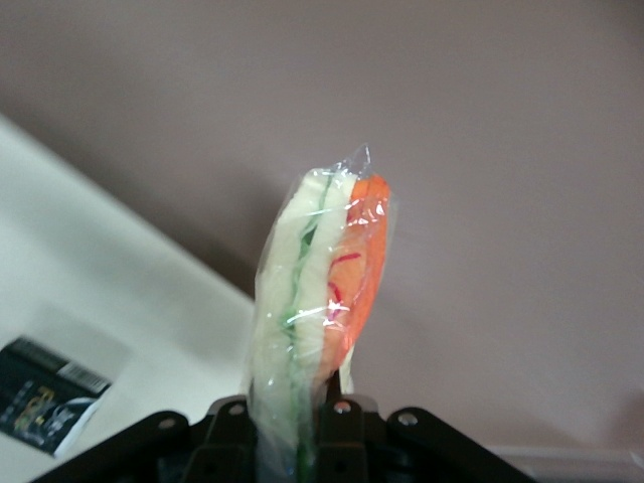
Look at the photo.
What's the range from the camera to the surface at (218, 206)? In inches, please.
12.3 in
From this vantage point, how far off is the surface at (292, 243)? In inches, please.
6.2 in
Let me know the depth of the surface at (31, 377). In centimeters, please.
26.5 cm
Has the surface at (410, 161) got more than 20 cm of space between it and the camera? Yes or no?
Yes
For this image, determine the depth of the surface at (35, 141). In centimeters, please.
28.7 cm
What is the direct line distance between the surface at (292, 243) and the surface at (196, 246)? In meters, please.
0.177 m
